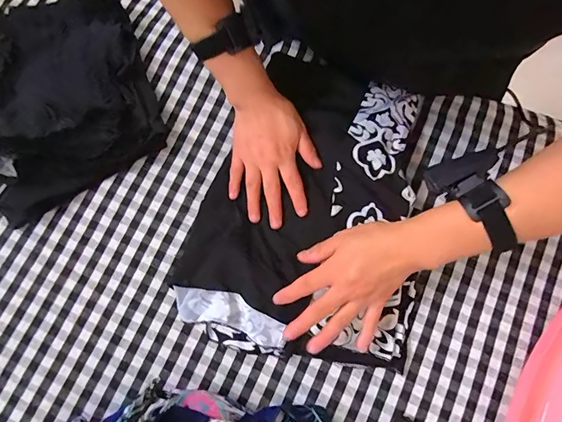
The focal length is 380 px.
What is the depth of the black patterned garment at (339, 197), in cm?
47.0
